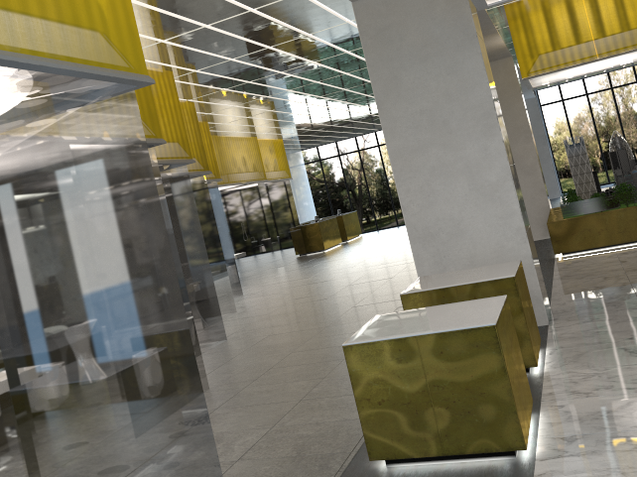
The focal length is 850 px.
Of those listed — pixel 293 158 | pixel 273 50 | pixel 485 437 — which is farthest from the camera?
pixel 293 158

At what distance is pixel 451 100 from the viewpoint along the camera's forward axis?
1341 cm

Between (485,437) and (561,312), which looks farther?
(561,312)

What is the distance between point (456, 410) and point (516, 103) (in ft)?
66.1

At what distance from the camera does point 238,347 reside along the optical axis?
55.2 ft

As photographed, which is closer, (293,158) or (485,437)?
(485,437)

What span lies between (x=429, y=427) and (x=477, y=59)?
23.3 ft

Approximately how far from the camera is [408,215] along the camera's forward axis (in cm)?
1373

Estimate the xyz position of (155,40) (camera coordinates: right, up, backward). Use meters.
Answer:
(-2.85, 3.54, -14.80)

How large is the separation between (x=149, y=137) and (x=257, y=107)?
15.6 metres

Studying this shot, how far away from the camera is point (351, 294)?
22.3m

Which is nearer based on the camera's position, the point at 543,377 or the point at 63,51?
the point at 63,51

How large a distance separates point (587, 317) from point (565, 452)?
602 centimetres

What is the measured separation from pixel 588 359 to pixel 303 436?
11.6 feet

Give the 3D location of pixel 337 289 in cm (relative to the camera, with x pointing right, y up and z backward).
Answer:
(45, -138, -2422)

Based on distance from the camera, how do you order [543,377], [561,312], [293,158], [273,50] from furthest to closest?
[293,158], [273,50], [561,312], [543,377]

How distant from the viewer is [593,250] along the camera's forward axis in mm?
21473

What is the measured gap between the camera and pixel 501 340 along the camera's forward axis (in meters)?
7.65

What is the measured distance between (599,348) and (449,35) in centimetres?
496

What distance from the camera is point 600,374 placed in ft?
33.0

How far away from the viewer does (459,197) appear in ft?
44.4

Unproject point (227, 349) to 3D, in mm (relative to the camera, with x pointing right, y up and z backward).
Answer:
(-1795, -2189, -16826)

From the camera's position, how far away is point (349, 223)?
49.6 meters
